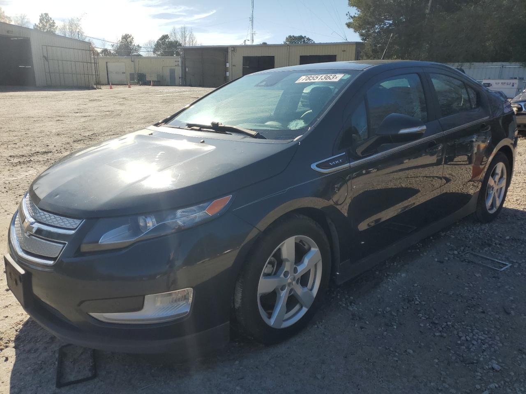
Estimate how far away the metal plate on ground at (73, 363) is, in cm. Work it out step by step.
Edge pixels: (69, 344), (69, 386)
Physical size ≈ 24.0 cm
Size in the image = 386 - 344 = 42 px
Focal length ≈ 410 px
Depth = focal length · physical size / size in the image = 410 · 24.0 / 42 = 234.3 cm
